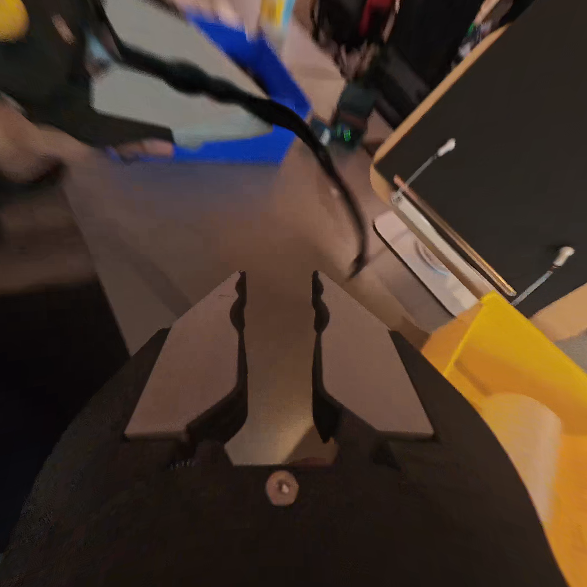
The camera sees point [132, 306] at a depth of 273 millimeters.
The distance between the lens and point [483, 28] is 1565 millimeters.
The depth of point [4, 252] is 783 millimeters.
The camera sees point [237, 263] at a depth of 350 millimeters.
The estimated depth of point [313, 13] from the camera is 2269 millimeters.
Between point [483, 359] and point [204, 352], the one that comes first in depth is point [204, 352].
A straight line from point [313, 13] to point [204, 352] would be 3153 millimeters long.
